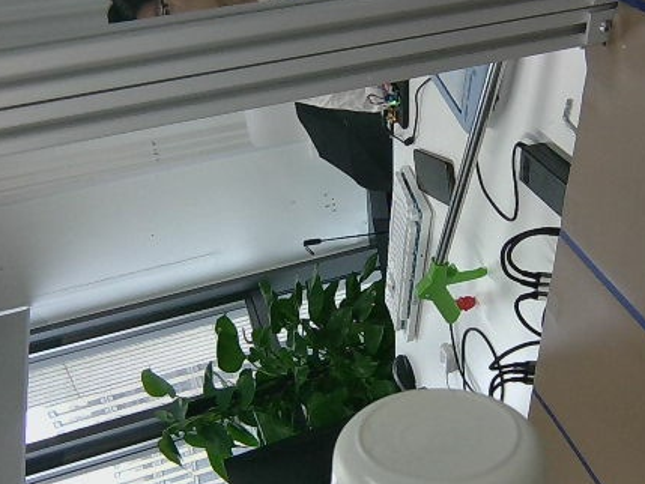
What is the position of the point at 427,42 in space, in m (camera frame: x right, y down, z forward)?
(0.071, -0.135, 0.471)

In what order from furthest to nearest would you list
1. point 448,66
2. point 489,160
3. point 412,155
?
point 412,155 > point 489,160 > point 448,66

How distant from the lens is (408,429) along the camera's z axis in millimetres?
186

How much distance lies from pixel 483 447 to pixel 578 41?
1.355 feet

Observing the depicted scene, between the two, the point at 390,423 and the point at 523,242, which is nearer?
the point at 390,423

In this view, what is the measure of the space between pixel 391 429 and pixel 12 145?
33.9 centimetres

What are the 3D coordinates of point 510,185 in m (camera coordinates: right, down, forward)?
(0.249, -0.075, 0.910)

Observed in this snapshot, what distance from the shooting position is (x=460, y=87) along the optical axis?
0.92m

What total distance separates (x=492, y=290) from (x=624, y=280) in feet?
1.56

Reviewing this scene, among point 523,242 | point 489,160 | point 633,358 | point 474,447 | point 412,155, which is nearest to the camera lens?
point 474,447

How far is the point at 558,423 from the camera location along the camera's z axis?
0.77 meters

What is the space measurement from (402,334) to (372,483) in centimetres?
149.6

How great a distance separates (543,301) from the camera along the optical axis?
85.4 centimetres

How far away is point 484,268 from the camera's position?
1.05m

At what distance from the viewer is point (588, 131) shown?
57.8 centimetres

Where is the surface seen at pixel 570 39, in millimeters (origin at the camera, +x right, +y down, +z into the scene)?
(182, -149, 503)

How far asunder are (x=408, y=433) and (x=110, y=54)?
12.76 inches

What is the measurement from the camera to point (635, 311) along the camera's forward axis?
1.898 feet

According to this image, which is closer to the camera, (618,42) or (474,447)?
(474,447)

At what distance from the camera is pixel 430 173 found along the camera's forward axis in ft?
3.85

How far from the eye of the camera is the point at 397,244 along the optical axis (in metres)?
1.40

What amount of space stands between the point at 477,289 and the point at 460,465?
0.97 metres

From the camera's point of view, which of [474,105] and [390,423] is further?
[474,105]
